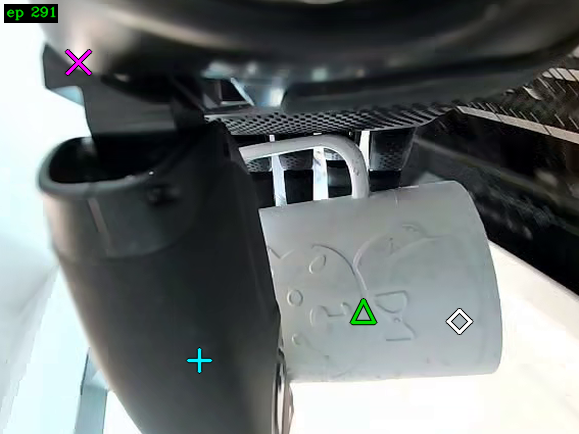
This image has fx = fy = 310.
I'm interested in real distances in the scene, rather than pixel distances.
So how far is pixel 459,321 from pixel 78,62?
0.10 meters.
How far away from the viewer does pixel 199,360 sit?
0.06 meters.
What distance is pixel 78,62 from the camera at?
0.05 meters.
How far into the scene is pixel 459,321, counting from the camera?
0.09 meters.
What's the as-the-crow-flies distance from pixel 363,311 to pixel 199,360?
0.05 meters.
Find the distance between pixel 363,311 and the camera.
0.09 meters.
